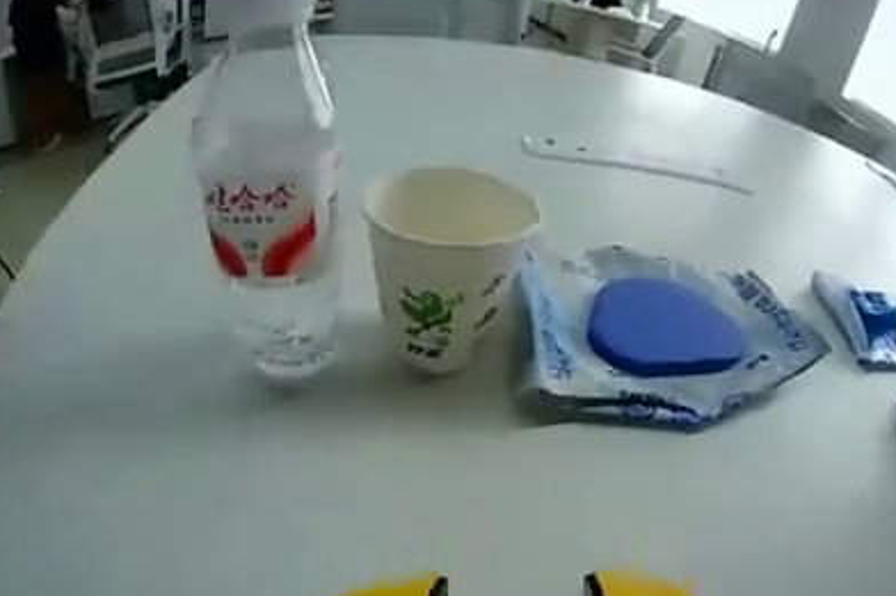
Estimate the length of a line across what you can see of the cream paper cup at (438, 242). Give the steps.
Physical size: about 8.8 cm
Edge pixels: (397, 339), (470, 168)
Size in pixels = sqrt((470 - 397)^2 + (339 - 168)^2) = 186 px
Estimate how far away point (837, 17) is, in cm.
185.8
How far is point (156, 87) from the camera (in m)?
1.845
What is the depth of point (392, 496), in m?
0.187
